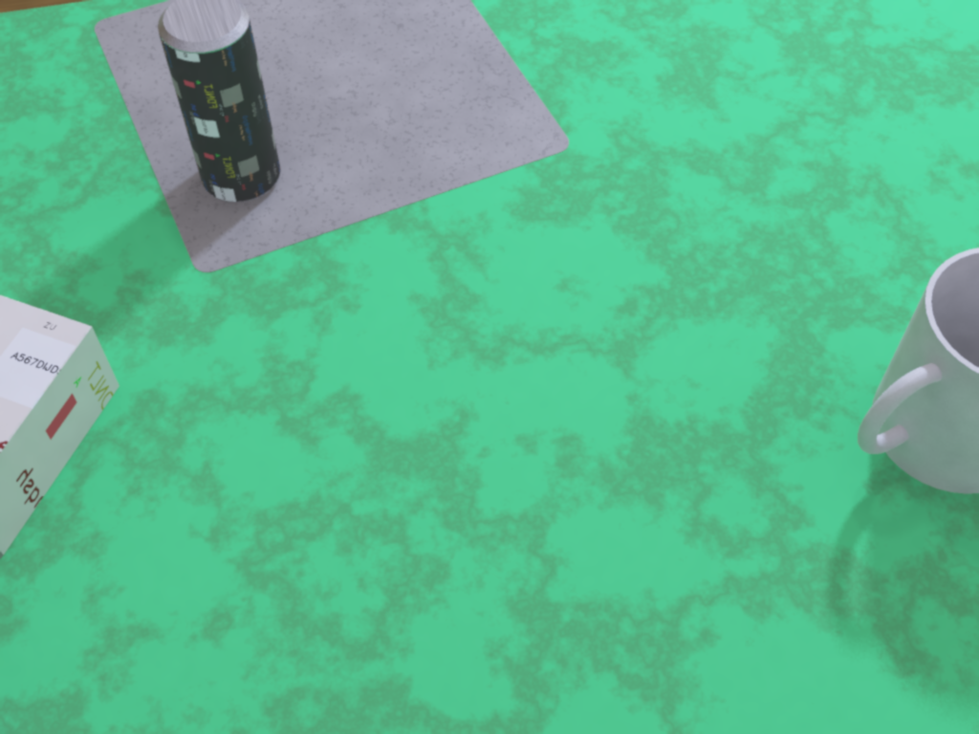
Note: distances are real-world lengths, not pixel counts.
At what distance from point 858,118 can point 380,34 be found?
13.80 inches

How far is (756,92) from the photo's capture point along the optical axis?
2.793ft

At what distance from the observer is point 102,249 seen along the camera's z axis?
2.523 ft

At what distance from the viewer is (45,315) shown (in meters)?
0.66

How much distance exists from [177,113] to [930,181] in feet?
1.71

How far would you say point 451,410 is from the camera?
2.293 ft

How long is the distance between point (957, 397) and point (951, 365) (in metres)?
0.02

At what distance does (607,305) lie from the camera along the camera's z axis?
743mm

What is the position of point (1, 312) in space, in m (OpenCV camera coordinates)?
(-0.272, -0.031, 0.665)

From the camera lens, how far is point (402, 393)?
27.79 inches

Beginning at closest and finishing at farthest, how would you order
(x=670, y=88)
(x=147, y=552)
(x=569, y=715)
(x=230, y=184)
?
(x=569, y=715) < (x=147, y=552) < (x=230, y=184) < (x=670, y=88)

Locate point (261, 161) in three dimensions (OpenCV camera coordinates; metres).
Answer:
(-0.147, -0.132, 0.768)

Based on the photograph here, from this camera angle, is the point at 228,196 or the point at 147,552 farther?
the point at 228,196

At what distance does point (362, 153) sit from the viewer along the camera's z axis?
81.7 cm

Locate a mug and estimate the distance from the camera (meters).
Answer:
[940,381], 0.610 meters

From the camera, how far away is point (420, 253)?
767mm

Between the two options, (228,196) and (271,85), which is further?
(271,85)

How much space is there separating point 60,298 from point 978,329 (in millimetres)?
552
